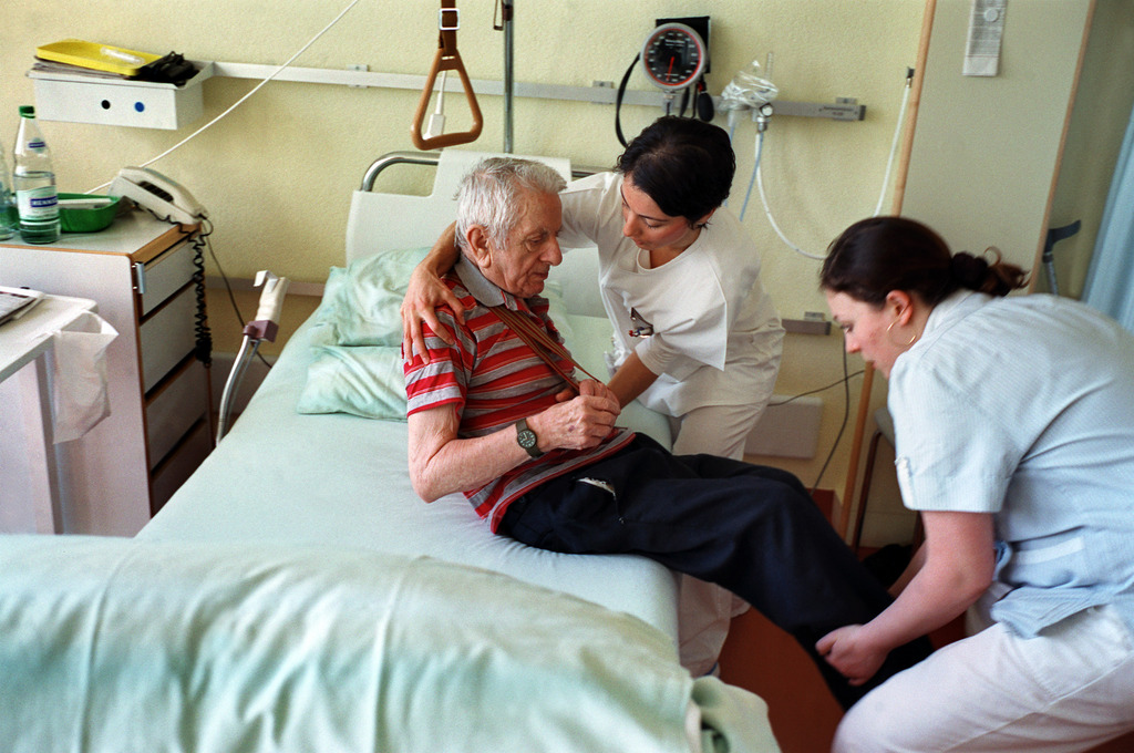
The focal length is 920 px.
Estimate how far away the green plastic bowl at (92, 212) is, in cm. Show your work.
Opposite edges: (58, 206), (118, 209)
True span across the line of sight: about 15.3 cm
Span in pixels = sqrt((118 - 58)^2 + (209 - 206)^2) = 60 px
Distance = focal length * true span / span in pixels = 920 * 15.3 / 60 = 234.6 cm
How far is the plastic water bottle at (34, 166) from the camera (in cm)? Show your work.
Opposite edges: (23, 105), (42, 244)
True span across the line of sight: about 33.6 cm
Span in pixels = sqrt((42 - 23)^2 + (244 - 105)^2) = 140 px
Distance = focal length * true span / span in pixels = 920 * 33.6 / 140 = 220.8 cm
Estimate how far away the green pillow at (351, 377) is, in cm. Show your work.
Opposite edges: (299, 399), (406, 399)
True span across the line of sight: about 25.1 cm
Span in pixels = 406 - 299 = 107 px
Distance = focal length * true span / span in pixels = 920 * 25.1 / 107 = 215.8 cm
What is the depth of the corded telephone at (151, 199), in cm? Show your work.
Opposite edges: (117, 174), (205, 218)
True span across the line of sight: about 26.7 cm
Span in pixels = sqrt((205 - 117)^2 + (218 - 174)^2) = 98 px
Distance = focal length * true span / span in pixels = 920 * 26.7 / 98 = 250.7 cm
